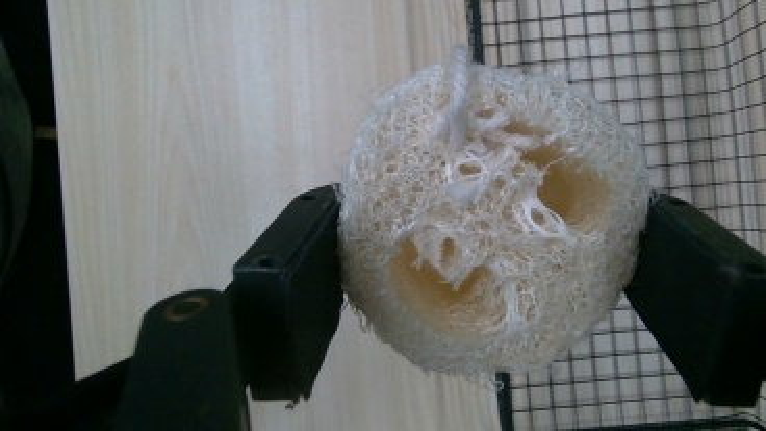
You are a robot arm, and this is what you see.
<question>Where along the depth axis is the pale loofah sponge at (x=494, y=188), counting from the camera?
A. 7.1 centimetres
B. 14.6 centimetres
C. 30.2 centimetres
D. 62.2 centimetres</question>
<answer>A.</answer>
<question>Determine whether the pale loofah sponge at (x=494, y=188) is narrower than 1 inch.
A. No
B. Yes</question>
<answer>A.</answer>
